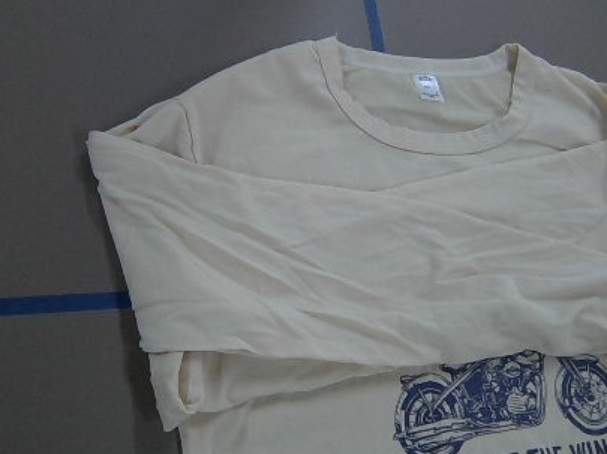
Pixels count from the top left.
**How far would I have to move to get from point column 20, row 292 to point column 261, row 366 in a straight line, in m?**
0.142 metres

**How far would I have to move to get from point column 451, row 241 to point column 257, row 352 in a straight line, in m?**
0.167 metres

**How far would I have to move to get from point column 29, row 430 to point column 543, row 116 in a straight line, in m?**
0.429 metres

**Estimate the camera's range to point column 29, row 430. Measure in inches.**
14.5 inches

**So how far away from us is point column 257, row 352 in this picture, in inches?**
15.6 inches

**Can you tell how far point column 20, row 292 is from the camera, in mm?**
393 millimetres

